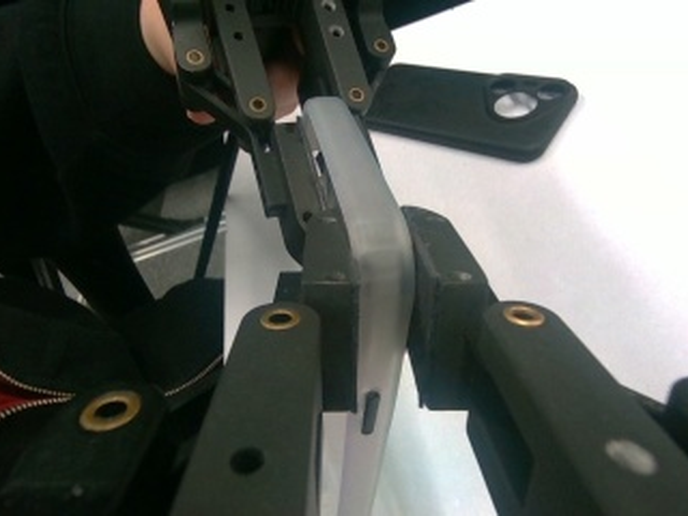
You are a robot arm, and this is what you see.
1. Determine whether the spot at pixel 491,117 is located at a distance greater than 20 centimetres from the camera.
Yep
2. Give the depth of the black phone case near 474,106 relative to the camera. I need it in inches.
13.7 inches
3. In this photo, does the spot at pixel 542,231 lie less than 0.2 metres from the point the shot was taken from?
Nope
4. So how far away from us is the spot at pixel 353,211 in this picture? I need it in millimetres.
94 millimetres
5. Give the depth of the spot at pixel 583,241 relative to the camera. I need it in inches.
10.3 inches
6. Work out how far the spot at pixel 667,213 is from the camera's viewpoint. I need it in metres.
0.255 metres
